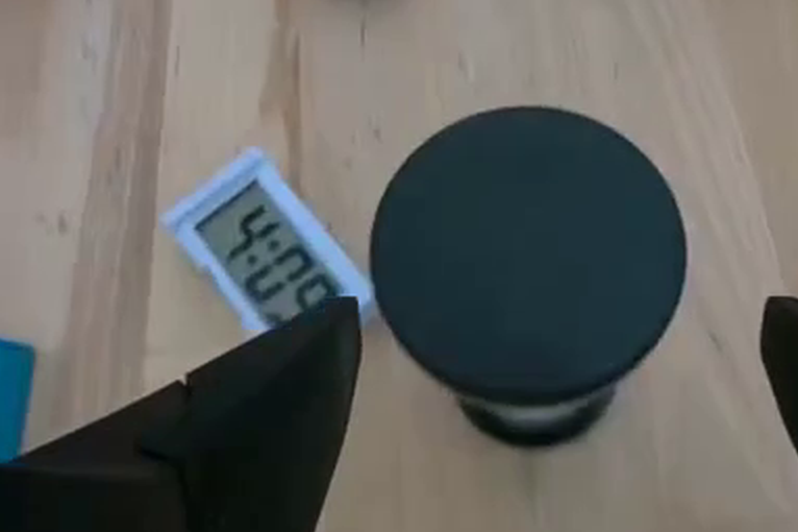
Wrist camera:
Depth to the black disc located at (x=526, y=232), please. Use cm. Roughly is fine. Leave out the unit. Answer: 11
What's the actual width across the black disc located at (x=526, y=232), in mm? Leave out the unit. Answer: 50
